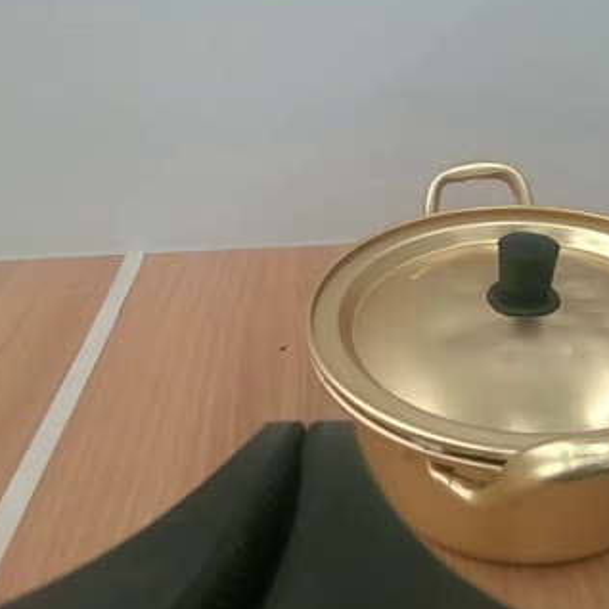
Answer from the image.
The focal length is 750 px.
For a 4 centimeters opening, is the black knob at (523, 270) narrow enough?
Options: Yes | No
Yes
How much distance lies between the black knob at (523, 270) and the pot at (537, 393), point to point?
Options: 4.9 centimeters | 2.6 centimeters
4.9 centimeters
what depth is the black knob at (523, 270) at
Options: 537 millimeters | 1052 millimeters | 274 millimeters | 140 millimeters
274 millimeters
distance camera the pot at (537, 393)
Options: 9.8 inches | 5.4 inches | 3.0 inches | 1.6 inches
9.8 inches
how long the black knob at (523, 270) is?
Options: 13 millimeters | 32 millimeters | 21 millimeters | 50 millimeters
32 millimeters
